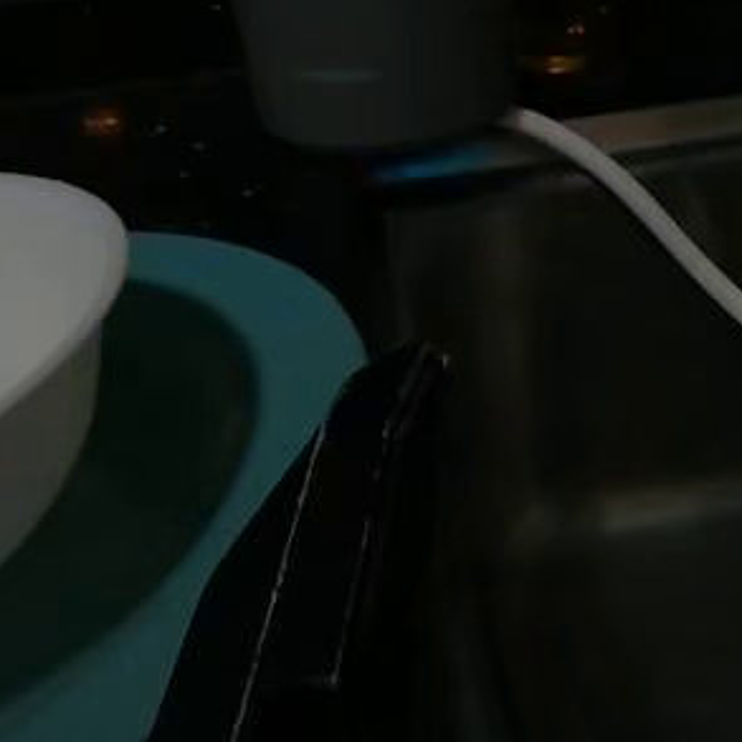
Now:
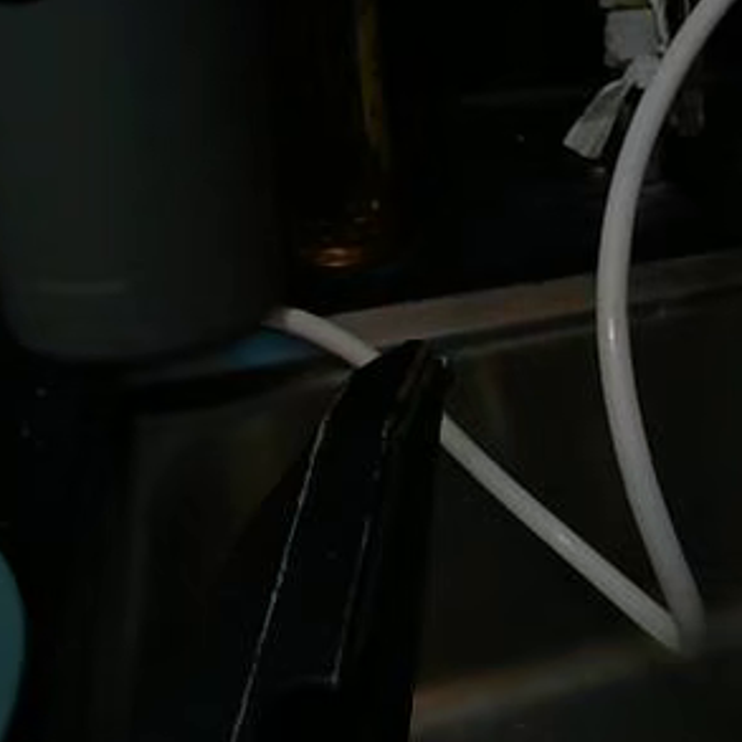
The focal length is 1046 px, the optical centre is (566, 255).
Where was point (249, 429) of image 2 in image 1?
[487, 225]
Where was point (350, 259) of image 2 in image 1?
[571, 66]
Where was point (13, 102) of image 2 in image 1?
out of view
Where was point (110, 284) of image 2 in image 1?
[364, 74]
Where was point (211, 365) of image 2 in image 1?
[450, 163]
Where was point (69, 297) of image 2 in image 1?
[326, 86]
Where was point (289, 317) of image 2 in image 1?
[524, 118]
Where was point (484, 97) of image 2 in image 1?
out of view
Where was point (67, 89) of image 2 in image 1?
out of view
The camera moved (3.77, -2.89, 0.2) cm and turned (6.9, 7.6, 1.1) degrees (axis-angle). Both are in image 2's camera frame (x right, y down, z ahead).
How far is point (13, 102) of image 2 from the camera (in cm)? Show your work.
Same point in image 1: out of view, so can't triangulate
Estimated depth: about 34.0 cm
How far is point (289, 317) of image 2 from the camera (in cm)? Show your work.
Same point in image 1: (524, 118)
Lens distortion: small
Without the rotation = (524, 118) rotated by (-6.9, -7.6, -1.1) degrees = (383, 246)
Shift in x = 383 - 289 = 94 px
Pixels from centre = 383 - 566 = -183 px
Depth = (focal length * move right - pixels from centre * move ahead) / shift = (1046 * 3.77 - (-183) * 0.2) / 94 = (3943.42 - (-36.6)) / 94 = 3980.02 / 94 = 42.3 cm
